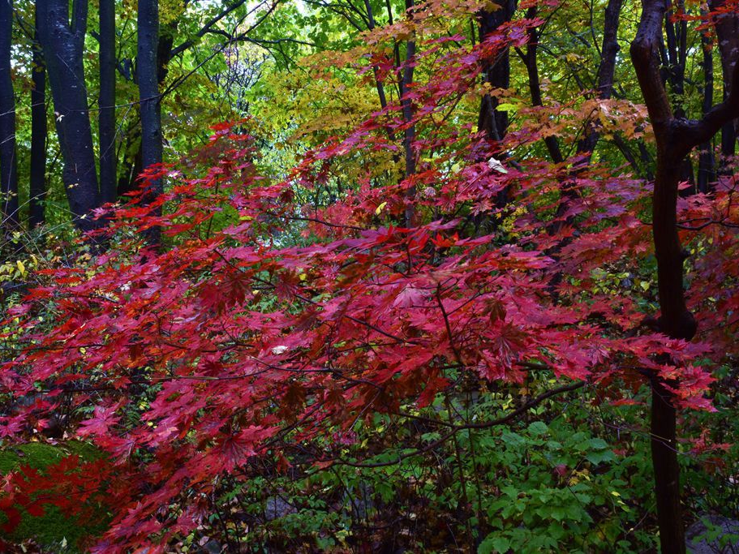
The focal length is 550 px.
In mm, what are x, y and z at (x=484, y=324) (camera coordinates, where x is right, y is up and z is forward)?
(433, -180, 2049)

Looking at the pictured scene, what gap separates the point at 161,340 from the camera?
2.53 m

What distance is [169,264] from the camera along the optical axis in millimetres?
2448

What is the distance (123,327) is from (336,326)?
1.14 meters

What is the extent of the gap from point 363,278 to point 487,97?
14.7 feet

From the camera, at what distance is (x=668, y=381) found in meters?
2.76

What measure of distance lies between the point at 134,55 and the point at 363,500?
15.0m

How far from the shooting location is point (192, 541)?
3.92 meters

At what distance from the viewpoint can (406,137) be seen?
5.02 meters

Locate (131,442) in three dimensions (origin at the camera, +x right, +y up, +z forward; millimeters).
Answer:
(-1123, -779, 2583)

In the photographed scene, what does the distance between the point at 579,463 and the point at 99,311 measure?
10.9 ft

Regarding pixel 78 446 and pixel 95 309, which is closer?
pixel 95 309

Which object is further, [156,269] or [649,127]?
[649,127]

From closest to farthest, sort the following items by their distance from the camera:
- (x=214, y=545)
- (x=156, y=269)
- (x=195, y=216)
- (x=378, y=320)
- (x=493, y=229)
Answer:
(x=378, y=320) → (x=156, y=269) → (x=195, y=216) → (x=214, y=545) → (x=493, y=229)

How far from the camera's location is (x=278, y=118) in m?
10.1

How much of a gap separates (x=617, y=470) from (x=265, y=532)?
95.9 inches

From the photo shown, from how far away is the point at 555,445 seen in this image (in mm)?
3280

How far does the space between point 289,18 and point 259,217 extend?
1376cm

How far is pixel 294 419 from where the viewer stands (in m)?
2.62

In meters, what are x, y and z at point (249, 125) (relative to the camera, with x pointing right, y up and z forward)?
(-1.41, 1.78, 6.42)

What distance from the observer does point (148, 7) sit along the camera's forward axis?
856 cm

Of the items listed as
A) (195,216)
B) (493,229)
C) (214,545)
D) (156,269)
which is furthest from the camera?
(493,229)

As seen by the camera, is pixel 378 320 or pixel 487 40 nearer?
pixel 378 320
